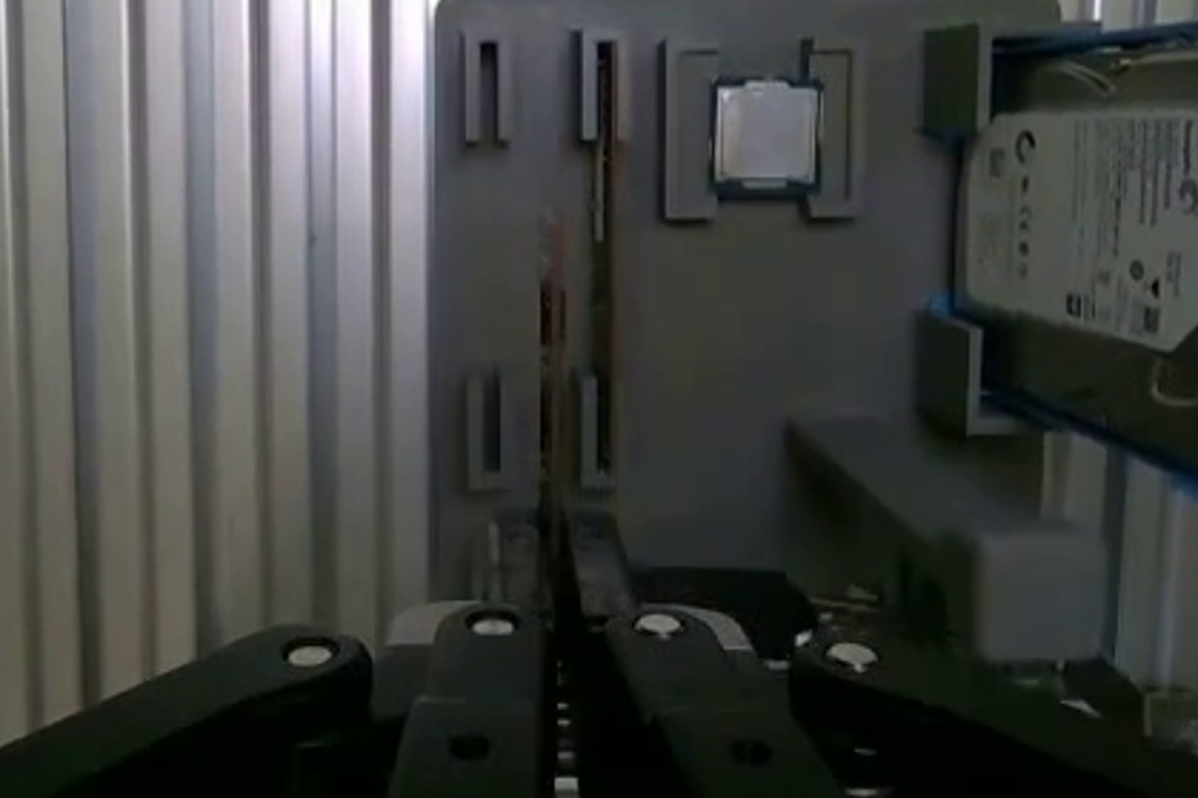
> What's the z-distance of the hard drive from the camera? Give it in cm. Answer in a sentence.
From where the picture was taken, the hard drive is about 26.6 cm away.
> Grasp planning: width of the square silver processor @ x=767, y=121? Give it in cm. Answer in a sentence.
The width of the square silver processor @ x=767, y=121 is 3.2 cm.
